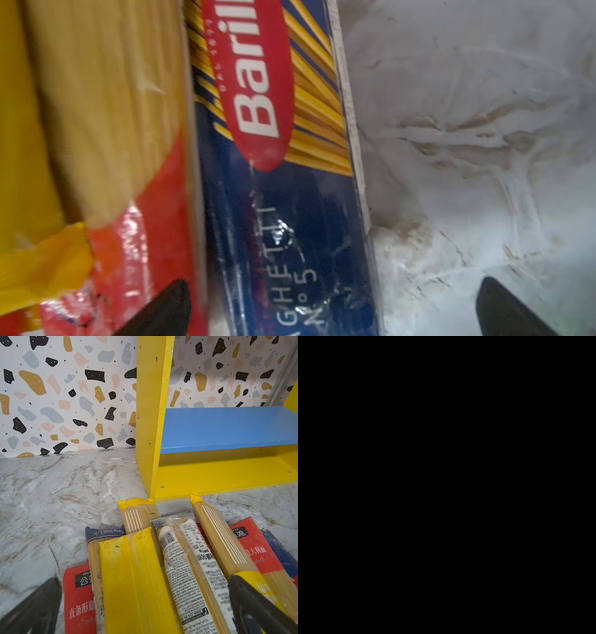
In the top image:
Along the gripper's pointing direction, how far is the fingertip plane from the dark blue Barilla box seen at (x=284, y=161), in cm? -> Only counting the approach direction, the dark blue Barilla box seen at (x=284, y=161) is forward of the fingertip plane by 2.9cm.
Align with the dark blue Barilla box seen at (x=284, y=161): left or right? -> To grasp the dark blue Barilla box seen at (x=284, y=161), the jaws have to slide left.
